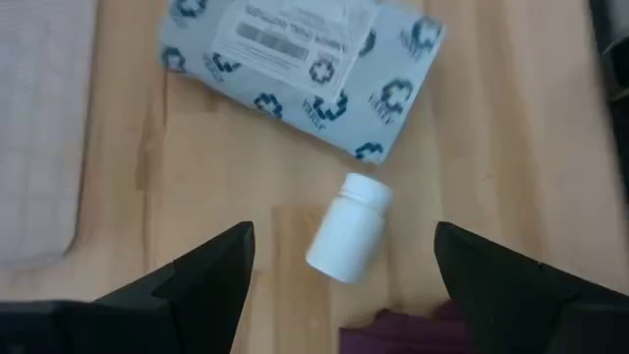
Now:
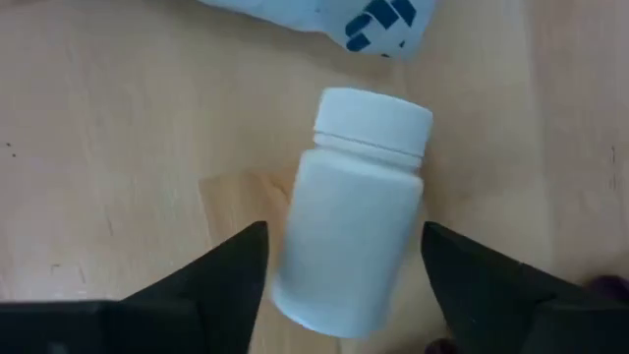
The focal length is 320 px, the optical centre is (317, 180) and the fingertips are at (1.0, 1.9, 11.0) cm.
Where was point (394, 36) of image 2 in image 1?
[375, 156]
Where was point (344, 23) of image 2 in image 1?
[355, 148]
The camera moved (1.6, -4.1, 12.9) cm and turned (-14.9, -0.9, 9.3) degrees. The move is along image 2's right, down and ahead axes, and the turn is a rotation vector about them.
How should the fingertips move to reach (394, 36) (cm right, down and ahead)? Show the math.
Same point in image 1: (375, 156)
Lens distortion: small, but the point shifts too little to triangulate reliably
Depth ≈ 10.6 cm
Right of the camera = (x − centre x) × depth / focal length = (394 − 317) × 10.6 / 320 = 2.6 cm
Down from the camera = (y − centre y) × depth / focal length = (36 − 180) × 10.6 / 320 = -4.8 cm
Offset = (right, down, depth) − fingertips = (2.6, -4.8, 10.6) − (1.0, 1.9, 11.0) = (1.6, -6.7, -0.4) cm
Between the fingers? no
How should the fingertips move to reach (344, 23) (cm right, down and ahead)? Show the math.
Same point in image 1: (355, 148)
Lens distortion: small, but the point shifts too little to triangulate reliably
Depth ≈ 10.5 cm
Right of the camera = (x − centre x) × depth / focal length = (344 − 317) × 10.5 / 320 = 0.9 cm
Down from the camera = (y − centre y) × depth / focal length = (23 − 180) × 10.5 / 320 = -5.2 cm
Offset = (right, down, depth) − fingertips = (0.9, -5.2, 10.5) − (1.0, 1.9, 11.0) = (-0.1, -7.1, -0.5) cm
Between the fingers? no
